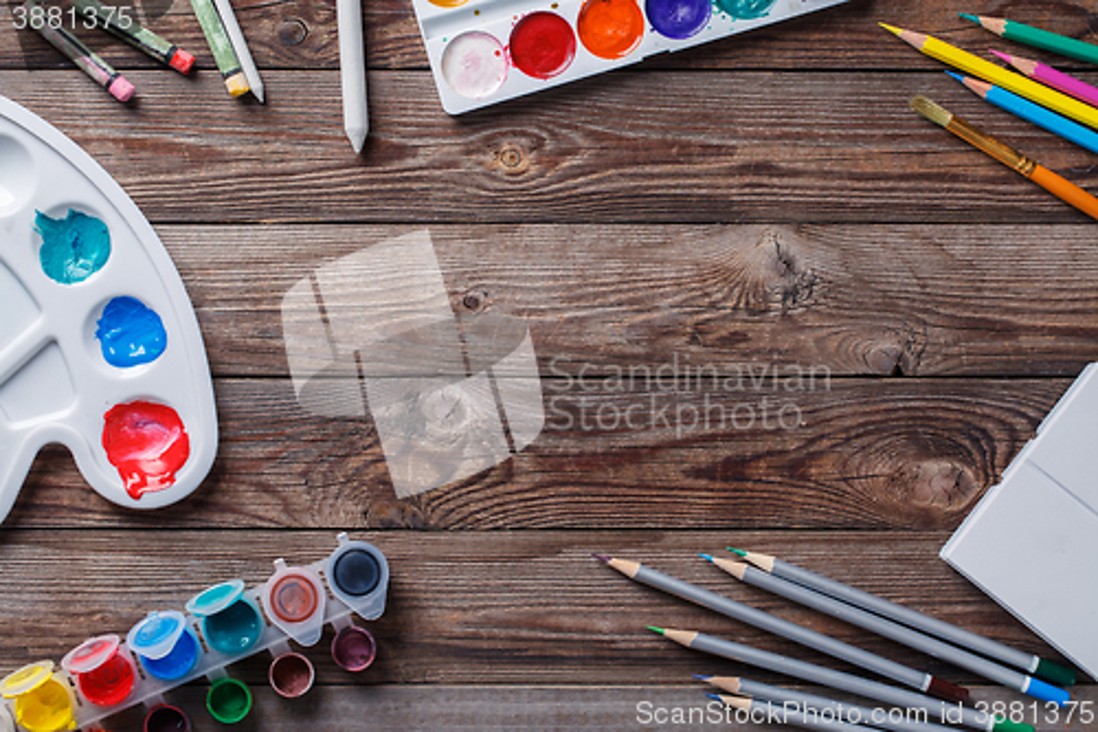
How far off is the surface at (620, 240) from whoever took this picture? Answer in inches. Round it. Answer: It's roughly 16 in from the lens.
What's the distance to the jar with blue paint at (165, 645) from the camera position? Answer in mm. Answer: Approximately 373 mm.
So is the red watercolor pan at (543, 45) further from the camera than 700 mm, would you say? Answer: no
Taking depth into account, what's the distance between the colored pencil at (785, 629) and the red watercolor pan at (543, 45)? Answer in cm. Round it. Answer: The distance is about 28 cm.
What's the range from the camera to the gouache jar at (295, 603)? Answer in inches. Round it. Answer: I'd estimate 15 in.
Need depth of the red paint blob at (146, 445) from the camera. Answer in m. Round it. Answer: Maybe 0.39 m.
